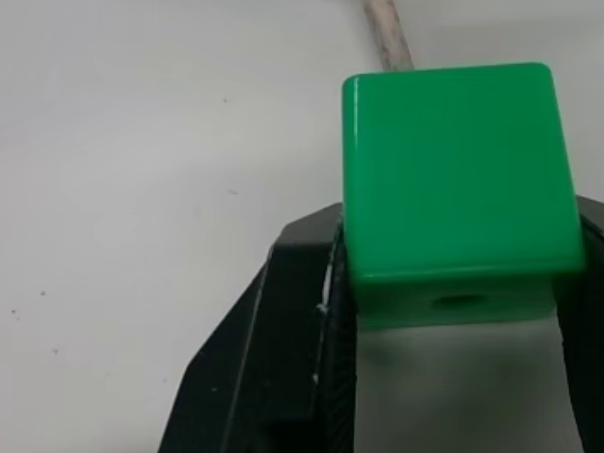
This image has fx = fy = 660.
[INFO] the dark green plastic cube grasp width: 28 mm
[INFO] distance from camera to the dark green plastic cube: 79 mm
